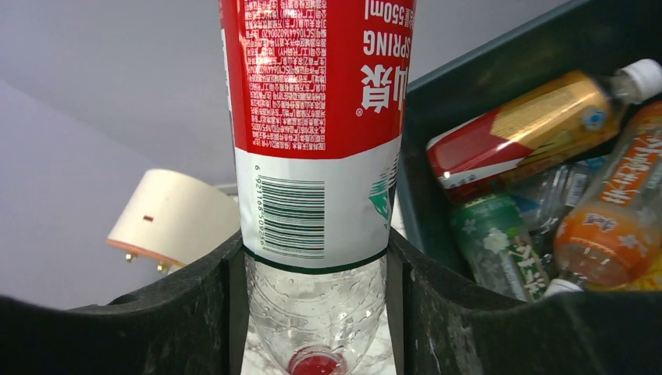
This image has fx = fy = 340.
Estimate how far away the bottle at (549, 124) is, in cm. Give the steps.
True size ≈ 6.5 cm
Edge pixels: (533, 90), (566, 158)
Apparent size = √((566 − 533)² + (158 − 90)²) = 76 px
Depth = focal length × true size ÷ apparent size = 340 × 6.5 ÷ 76 = 29.1 cm
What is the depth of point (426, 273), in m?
0.090
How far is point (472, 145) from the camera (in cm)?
29.9
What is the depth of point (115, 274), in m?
0.865
